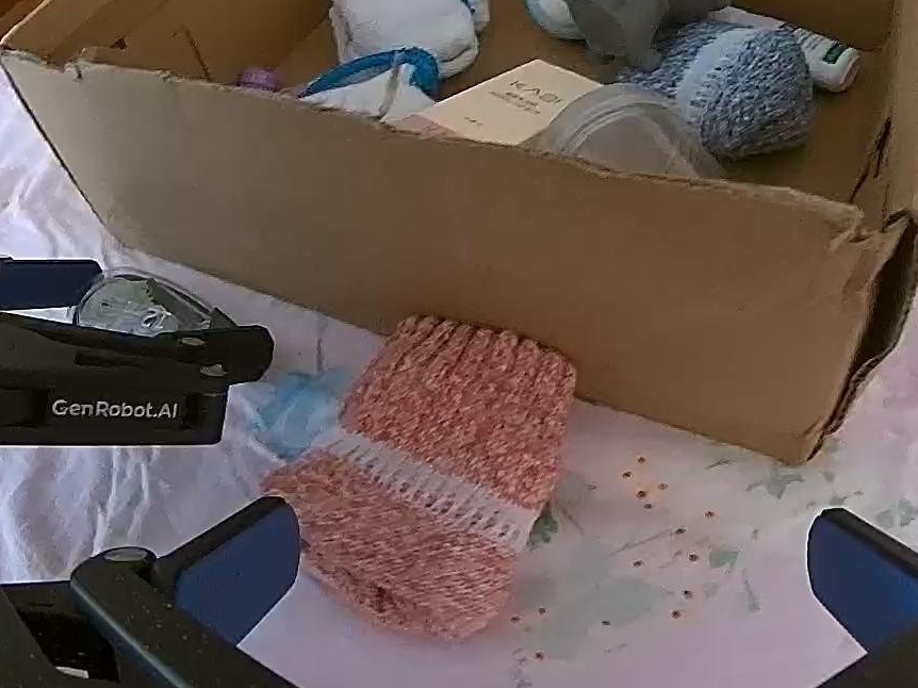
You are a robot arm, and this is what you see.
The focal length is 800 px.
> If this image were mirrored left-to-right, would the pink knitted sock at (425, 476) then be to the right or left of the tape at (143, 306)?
Left
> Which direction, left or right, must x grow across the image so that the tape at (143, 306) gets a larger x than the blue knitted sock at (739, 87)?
Left
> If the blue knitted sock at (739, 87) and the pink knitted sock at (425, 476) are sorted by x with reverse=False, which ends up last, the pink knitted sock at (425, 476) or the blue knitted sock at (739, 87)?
The blue knitted sock
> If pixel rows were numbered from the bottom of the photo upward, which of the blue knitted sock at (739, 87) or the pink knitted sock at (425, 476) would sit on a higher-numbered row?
The blue knitted sock
